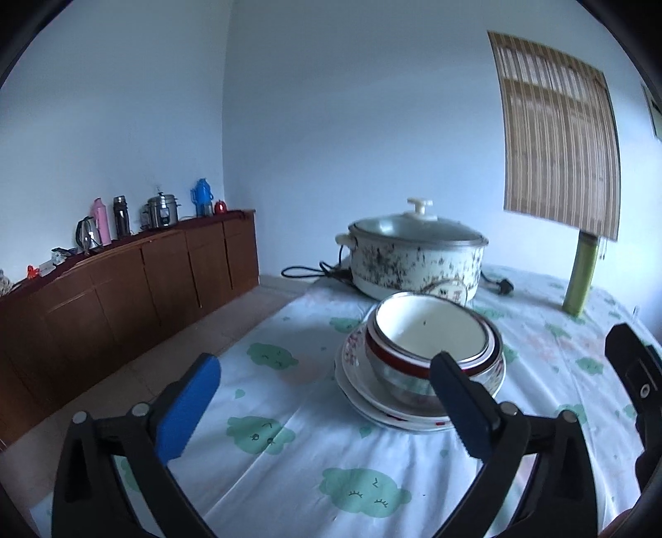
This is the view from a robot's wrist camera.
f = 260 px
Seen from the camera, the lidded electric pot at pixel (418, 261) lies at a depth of 0.37 m.
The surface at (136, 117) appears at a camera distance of 1.30 m.
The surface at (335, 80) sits 1.54 m from the camera.
